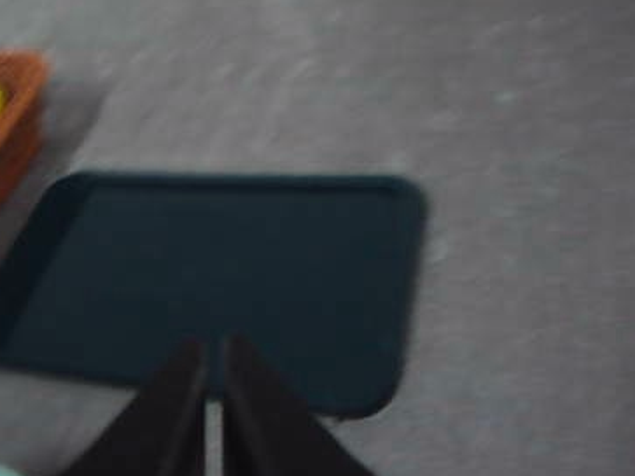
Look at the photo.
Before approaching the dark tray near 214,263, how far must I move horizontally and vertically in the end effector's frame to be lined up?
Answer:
right 0.002 metres; down 0.152 metres
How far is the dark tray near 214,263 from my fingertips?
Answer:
0.355 metres
